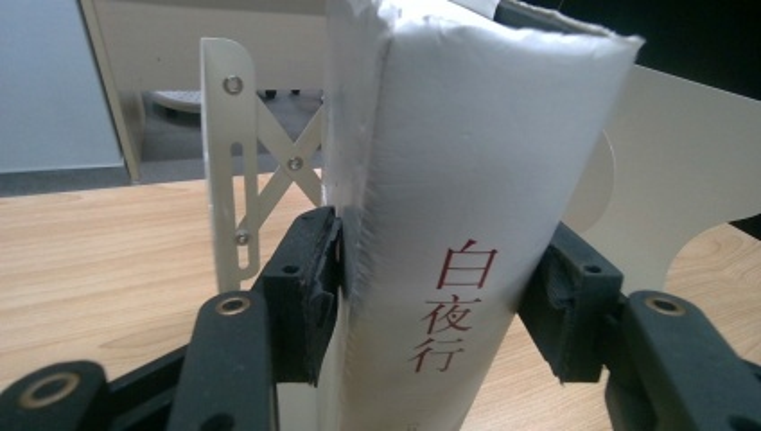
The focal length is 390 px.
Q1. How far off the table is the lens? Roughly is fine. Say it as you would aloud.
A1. twenty-one centimetres

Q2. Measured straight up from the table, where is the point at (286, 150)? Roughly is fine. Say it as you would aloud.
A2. eleven centimetres

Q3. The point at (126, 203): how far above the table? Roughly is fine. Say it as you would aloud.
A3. zero centimetres

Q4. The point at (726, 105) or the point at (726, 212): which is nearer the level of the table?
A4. the point at (726, 212)

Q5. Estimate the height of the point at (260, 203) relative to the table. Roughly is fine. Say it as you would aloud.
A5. seven centimetres

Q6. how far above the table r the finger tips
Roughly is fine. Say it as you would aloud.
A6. fifteen centimetres

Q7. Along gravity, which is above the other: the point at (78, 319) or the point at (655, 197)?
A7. the point at (655, 197)

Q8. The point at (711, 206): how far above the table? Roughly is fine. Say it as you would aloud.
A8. ten centimetres

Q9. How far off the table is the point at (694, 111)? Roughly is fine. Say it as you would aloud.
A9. sixteen centimetres

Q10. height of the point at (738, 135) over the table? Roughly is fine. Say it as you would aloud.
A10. fifteen centimetres

